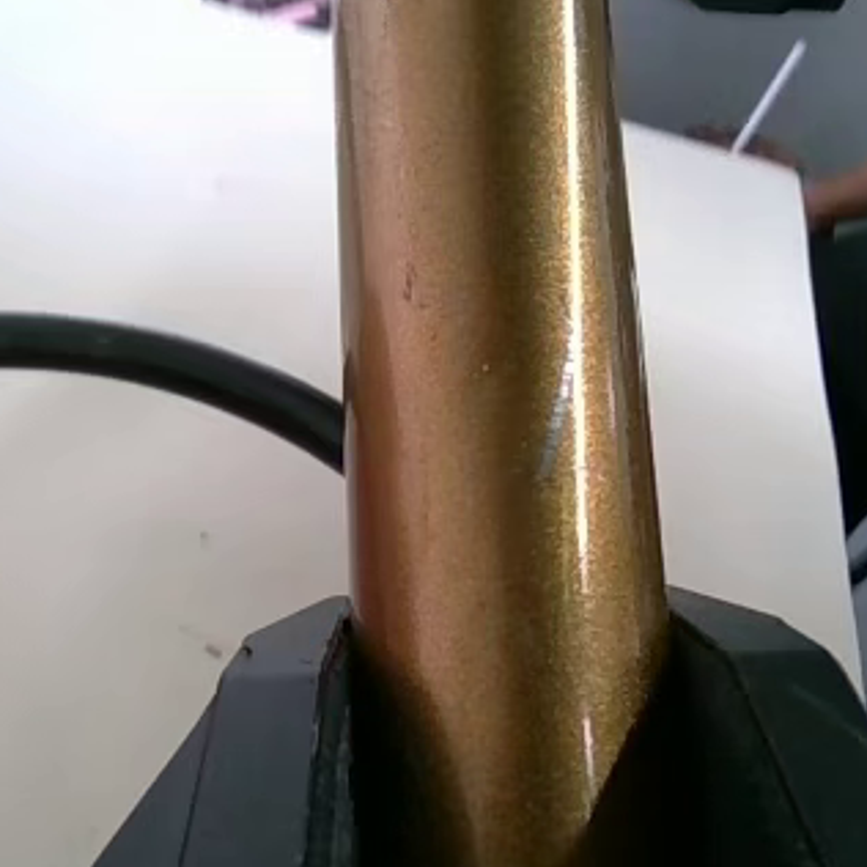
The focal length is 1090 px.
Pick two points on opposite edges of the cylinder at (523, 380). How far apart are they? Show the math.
Real size ~ 2.4 cm
Edge pixels: (348, 386), (641, 377)
Size in the image = sqrt((641 - 348)**2 + (386 - 377)**2) = 293 px
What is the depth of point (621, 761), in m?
0.08
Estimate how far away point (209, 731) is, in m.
0.07
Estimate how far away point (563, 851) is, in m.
0.07
